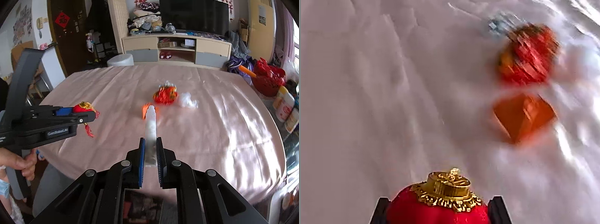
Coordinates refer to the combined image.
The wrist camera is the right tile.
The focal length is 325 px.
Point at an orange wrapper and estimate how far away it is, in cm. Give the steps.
Position in the image: (523, 116)
Edge pixels: (501, 126), (547, 101)
Size in pixels = √((547 - 501)² + (126 - 101)²) = 52 px
Real size ≈ 4.0 cm
Depth = focal length × real size / size in pixels = 325 × 4.0 / 52 = 25.0 cm
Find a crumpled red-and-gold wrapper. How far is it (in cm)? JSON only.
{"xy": [528, 53], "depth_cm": 27.1}
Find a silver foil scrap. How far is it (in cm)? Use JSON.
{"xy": [496, 24], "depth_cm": 33.3}
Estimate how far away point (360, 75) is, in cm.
28.2
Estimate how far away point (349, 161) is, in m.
0.23
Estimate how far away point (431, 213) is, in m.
0.10
